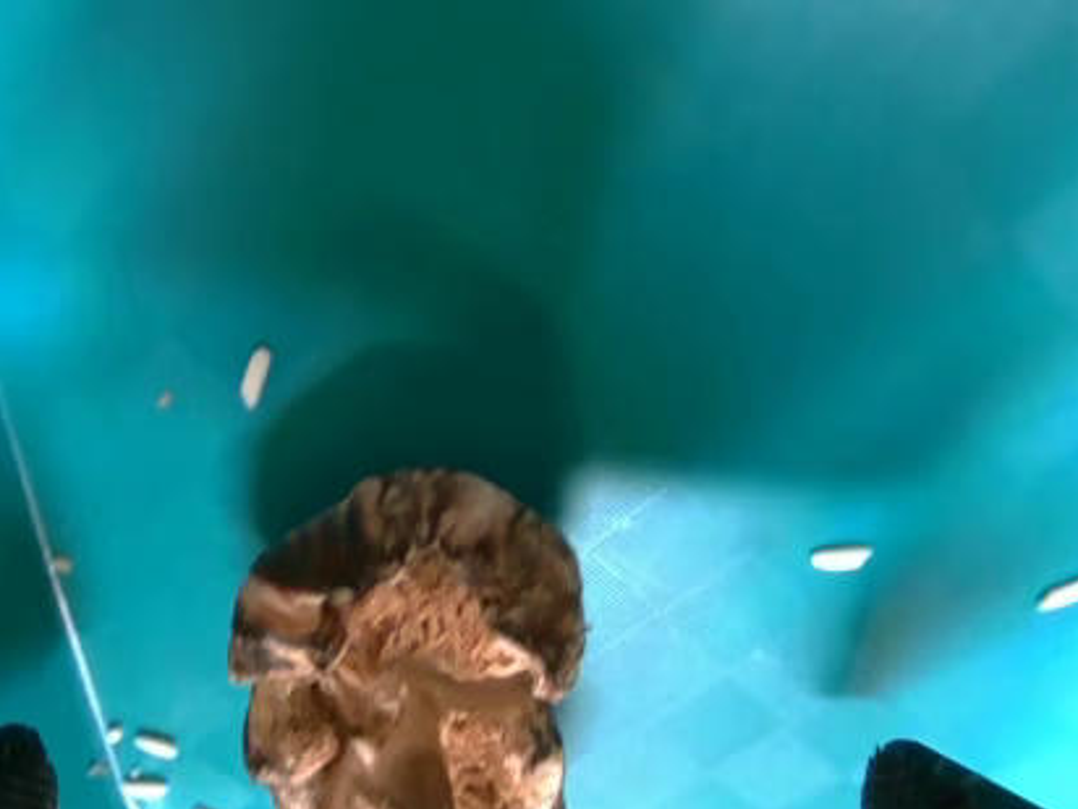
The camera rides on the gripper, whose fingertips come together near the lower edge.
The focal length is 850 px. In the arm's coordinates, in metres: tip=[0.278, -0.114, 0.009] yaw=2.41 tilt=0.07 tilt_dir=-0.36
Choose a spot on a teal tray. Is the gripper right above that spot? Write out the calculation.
Teal tray: pixel (804, 276)
Going straight down, the gripper lands at: (453, 773)
Error right in the picture ~ 0.033 m
Error up in the picture ~ 0.053 m
Picture right, in the arm's axes = (cos(yaw), sin(yaw)) = (cos(2.41), sin(2.41)) = (-0.744, 0.668)
Picture up, in the arm's axes = (-sin(yaw), cos(yaw)) = (-0.668, -0.744)
Move = error right * picture right + error up * picture up = 0.033 * (-0.744, 0.668) + 0.053 * (-0.668, -0.744) = (-0.060, -0.017) m
Target = tip + move = (0.278, -0.114) + (-0.060, -0.017) = (0.218, -0.131) m
Distance to move = sqrt((-0.060)**2 + (-0.017)**2) = 0.062 m
Lined up (within 0.02 m)? 0.062 >= 0.02, so no
